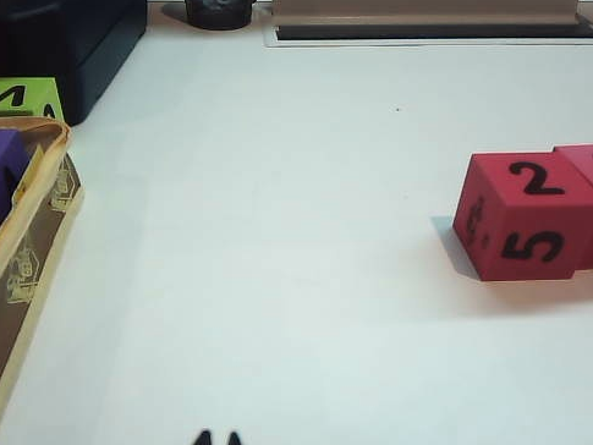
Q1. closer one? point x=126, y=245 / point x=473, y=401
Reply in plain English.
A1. Point x=473, y=401 is closest.

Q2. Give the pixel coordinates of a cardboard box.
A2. x=18, y=265

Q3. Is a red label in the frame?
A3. No

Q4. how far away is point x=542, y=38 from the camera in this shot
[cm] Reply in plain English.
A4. Somewhere near 62.6 cm.

